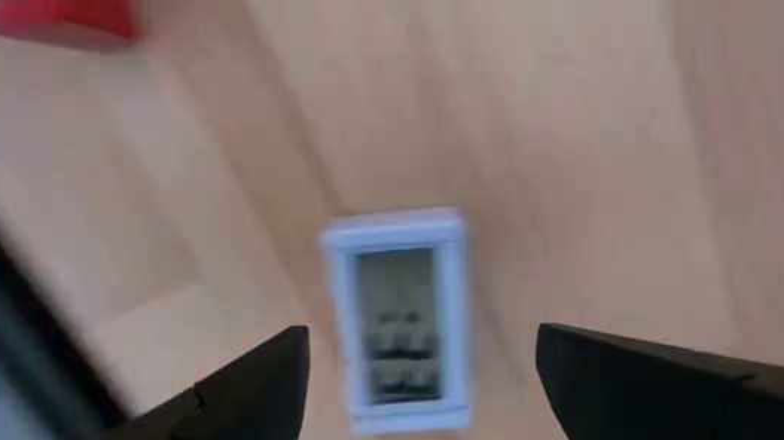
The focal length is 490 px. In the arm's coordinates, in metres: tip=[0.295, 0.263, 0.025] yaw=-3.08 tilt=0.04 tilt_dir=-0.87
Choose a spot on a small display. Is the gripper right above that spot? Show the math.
Small display: at (396, 272)
Spot straight below the gripper: (424, 307)
Offset right in the image ~ -0.007 m
Offset up in the image ~ 0.009 m
Image right, in the arm's axes = (cos(yaw), sin(yaw)) = (cos(-3.08), sin(-3.08)) = (-0.998, -0.062)
Image up, in the arm's axes = (-sin(yaw), cos(yaw)) = (0.062, -0.998)
Move = offset right * image right + offset up * image up = -0.007 * (-0.998, -0.062) + 0.009 * (0.062, -0.998) = (0.008, -0.009) m
New position = tip + move = (0.295, 0.263) + (0.008, -0.009) = (0.303, 0.254) m
Length of the move = sqrt(0.008**2 + (-0.009)**2) = 0.012 m
Lined up (within 0.02 m)? 0.012 < 0.02, so yes
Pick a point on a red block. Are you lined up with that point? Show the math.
Red block: at (92, 24)
Spot straight below the gripper: (424, 307)
Offset right in the image ~ -0.073 m
Offset up in the image ~ 0.069 m
Image right, in the arm's axes = (cos(yaw), sin(yaw)) = (cos(-3.08), sin(-3.08)) = (-0.998, -0.062)
Image up, in the arm's axes = (-sin(yaw), cos(yaw)) = (0.062, -0.998)
Move = offset right * image right + offset up * image up = -0.073 * (-0.998, -0.062) + 0.069 * (0.062, -0.998) = (0.077, -0.064) m
New position = tip + move = (0.295, 0.263) + (0.077, -0.064) = (0.372, 0.199) m
Length of the move = sqrt(0.077**2 + (-0.064)**2) = 0.100 m
Lined up (within 0.02 m)? 0.100 >= 0.02, so no
